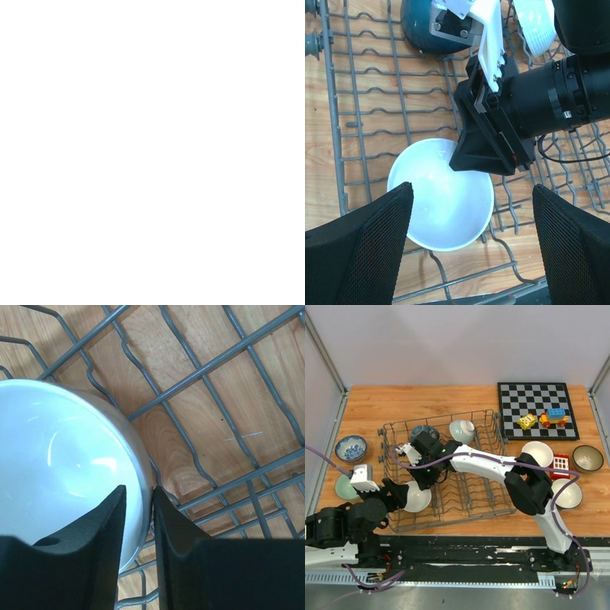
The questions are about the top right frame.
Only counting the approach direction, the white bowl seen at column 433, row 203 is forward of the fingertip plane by 81 mm.
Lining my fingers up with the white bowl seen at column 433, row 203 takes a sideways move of 46 mm to the left.
